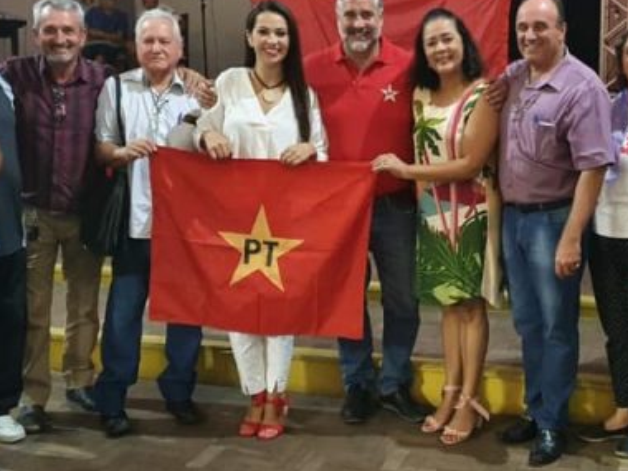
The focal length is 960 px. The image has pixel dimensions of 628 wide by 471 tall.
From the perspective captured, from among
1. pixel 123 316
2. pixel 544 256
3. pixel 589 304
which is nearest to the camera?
pixel 544 256

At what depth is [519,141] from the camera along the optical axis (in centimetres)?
299

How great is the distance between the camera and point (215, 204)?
3467mm

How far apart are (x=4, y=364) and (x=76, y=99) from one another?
95 centimetres

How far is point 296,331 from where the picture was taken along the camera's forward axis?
11.3ft

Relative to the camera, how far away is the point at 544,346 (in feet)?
10.3

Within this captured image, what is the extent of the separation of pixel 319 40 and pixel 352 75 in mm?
3283

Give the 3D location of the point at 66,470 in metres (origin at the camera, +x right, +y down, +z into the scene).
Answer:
(-0.82, 0.78, 3.34)

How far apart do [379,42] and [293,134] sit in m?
0.44

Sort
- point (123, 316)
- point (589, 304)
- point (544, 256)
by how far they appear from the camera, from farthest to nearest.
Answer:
1. point (589, 304)
2. point (123, 316)
3. point (544, 256)

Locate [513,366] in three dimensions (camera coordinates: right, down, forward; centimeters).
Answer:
(81, 54, 385)

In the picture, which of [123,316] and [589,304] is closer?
[123,316]

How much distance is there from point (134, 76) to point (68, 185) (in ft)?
1.46

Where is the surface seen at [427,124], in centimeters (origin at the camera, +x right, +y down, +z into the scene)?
(38, -37, 316)

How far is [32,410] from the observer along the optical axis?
369cm

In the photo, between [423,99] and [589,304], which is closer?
[423,99]

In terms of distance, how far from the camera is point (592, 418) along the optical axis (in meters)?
3.43

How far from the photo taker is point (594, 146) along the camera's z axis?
282 centimetres

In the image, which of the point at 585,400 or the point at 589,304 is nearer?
the point at 585,400

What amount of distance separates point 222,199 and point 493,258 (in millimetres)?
984

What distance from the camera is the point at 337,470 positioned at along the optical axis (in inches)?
126

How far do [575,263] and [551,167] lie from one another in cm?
31

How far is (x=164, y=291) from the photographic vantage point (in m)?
3.56
